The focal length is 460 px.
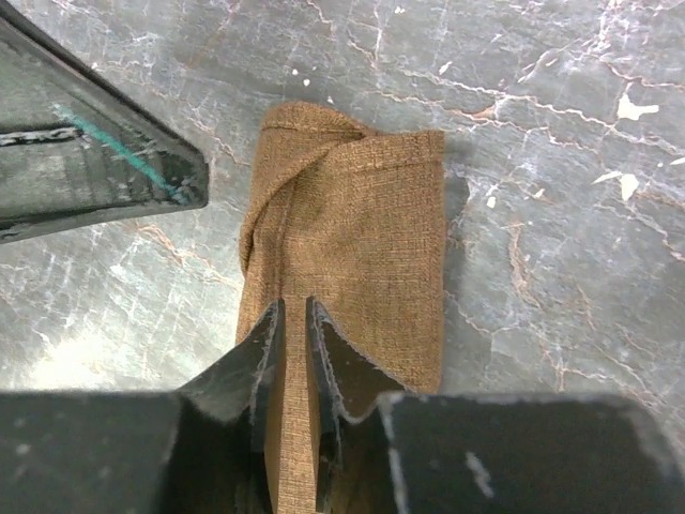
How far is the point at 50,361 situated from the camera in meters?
0.242

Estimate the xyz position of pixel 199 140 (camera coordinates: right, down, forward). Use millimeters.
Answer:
(-67, -54, 211)

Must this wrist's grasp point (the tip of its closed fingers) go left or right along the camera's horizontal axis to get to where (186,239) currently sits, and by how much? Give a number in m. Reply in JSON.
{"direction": "left", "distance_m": 0.059}

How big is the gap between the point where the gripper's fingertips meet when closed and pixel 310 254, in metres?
0.034

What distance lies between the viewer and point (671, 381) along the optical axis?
0.159 m

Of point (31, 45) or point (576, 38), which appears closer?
point (31, 45)

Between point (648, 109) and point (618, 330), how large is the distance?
0.073 metres

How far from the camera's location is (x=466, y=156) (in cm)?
17.6

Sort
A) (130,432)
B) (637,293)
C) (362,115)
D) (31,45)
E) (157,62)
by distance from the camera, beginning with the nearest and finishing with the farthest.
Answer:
(130,432)
(31,45)
(637,293)
(362,115)
(157,62)

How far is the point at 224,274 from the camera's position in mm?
208

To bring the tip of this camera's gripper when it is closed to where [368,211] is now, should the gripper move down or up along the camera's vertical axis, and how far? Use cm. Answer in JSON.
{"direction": "up", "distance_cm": 3.3}

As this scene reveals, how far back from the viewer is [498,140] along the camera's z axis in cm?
17.3

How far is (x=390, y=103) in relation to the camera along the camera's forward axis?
0.605 feet

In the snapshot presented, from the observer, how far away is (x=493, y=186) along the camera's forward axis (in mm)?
174

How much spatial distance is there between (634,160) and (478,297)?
67 millimetres

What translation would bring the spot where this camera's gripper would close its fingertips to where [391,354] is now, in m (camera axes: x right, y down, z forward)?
(0.032, 0.017, 0.018)

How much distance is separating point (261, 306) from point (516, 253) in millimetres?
98

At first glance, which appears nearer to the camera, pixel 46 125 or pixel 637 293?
pixel 46 125

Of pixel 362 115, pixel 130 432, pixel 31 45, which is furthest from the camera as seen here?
pixel 362 115

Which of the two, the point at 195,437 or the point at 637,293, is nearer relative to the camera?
the point at 195,437

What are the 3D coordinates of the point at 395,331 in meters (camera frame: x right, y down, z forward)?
(0.018, 0.026, 0.166)

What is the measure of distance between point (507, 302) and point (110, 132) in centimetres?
14.1

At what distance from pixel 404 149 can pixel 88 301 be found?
0.181 m

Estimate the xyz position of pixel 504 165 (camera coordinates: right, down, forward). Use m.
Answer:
(0.058, -0.033, 0.173)

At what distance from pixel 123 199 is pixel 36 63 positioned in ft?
0.120

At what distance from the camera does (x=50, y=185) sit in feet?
0.363

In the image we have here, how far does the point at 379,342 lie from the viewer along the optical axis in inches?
6.60
